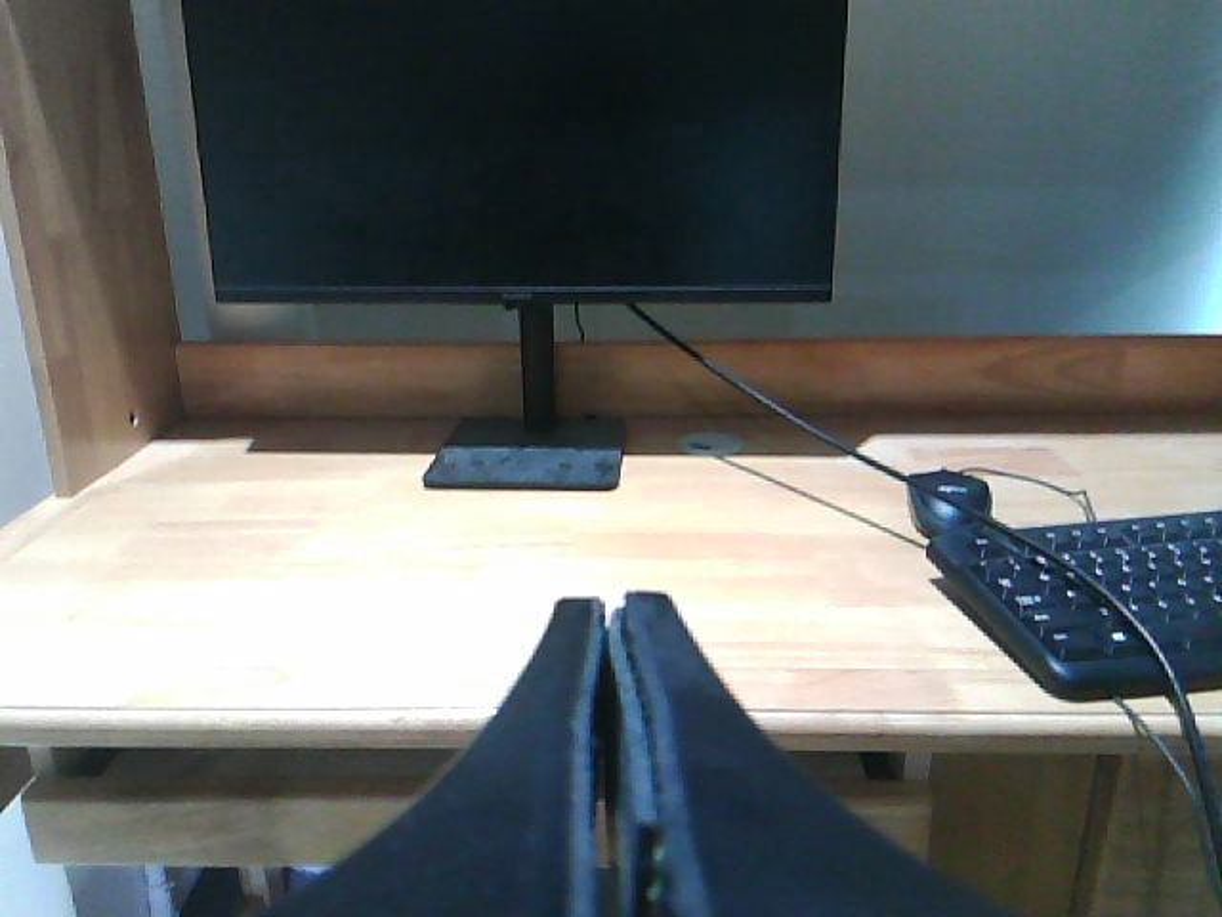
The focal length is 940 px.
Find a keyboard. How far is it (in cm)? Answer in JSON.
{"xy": [1129, 595], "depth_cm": 57.6}
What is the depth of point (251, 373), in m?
1.00
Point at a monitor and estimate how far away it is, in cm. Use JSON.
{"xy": [518, 142], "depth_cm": 78.6}
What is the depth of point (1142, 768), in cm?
53.0
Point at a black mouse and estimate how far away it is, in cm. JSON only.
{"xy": [951, 499], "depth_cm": 66.9}
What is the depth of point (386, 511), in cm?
77.6
